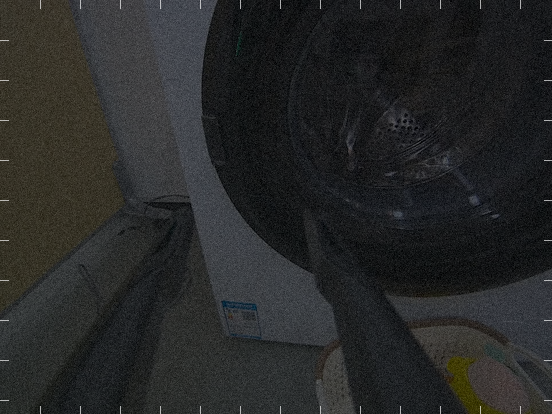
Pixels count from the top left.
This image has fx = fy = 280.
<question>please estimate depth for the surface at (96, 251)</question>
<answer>About 93.0 cm.</answer>
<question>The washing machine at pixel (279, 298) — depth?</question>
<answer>That's 51.0 cm.</answer>
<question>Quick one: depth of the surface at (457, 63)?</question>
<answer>Somewhere near 32.7 cm.</answer>
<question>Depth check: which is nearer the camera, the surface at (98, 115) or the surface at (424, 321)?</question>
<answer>Should be the surface at (424, 321).</answer>
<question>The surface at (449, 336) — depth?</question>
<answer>It's 47.2 cm away.</answer>
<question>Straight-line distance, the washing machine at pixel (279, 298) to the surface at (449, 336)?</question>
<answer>roughly 28.3 cm</answer>
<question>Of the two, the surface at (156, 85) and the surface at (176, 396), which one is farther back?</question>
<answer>The more distant is the surface at (156, 85).</answer>
